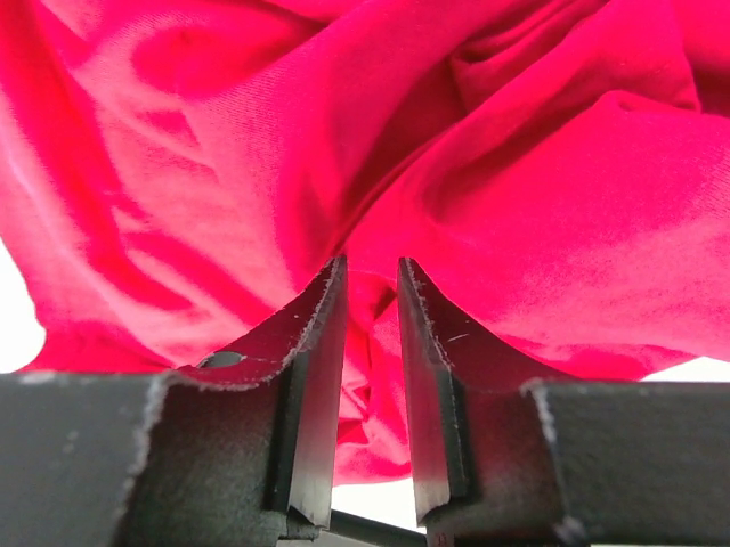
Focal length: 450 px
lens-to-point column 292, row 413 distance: 6.8 cm
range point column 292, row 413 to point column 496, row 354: 3.5 cm
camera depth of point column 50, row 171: 16.9 cm
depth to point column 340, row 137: 13.9 cm
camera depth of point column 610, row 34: 10.8 cm
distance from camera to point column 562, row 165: 12.7 cm
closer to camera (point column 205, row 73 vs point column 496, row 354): point column 496, row 354
